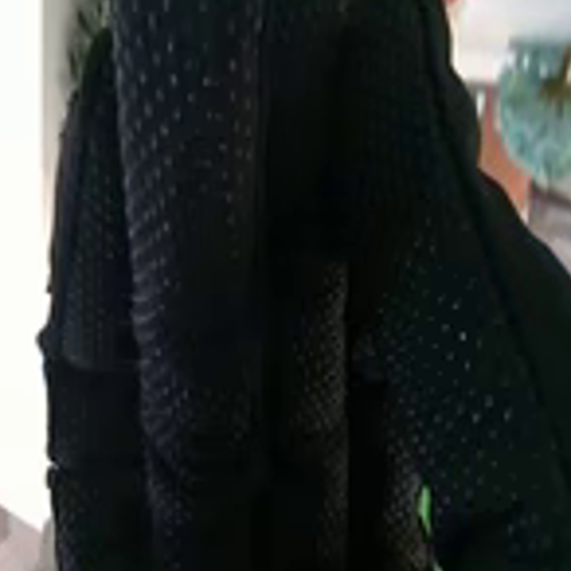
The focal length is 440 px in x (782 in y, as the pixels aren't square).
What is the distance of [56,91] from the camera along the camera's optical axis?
2326mm

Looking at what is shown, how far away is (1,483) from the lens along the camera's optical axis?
2.62 metres

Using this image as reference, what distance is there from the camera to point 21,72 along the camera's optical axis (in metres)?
2.24

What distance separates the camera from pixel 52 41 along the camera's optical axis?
225.7cm

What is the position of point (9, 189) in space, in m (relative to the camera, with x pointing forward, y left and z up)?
(2.326, 1.552, 0.308)

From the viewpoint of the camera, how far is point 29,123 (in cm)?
226.5

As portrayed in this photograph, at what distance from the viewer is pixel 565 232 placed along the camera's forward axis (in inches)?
28.76

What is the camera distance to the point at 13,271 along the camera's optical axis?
239.1 centimetres

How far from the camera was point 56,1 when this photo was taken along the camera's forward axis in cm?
224.9

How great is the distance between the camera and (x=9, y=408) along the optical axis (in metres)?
2.53
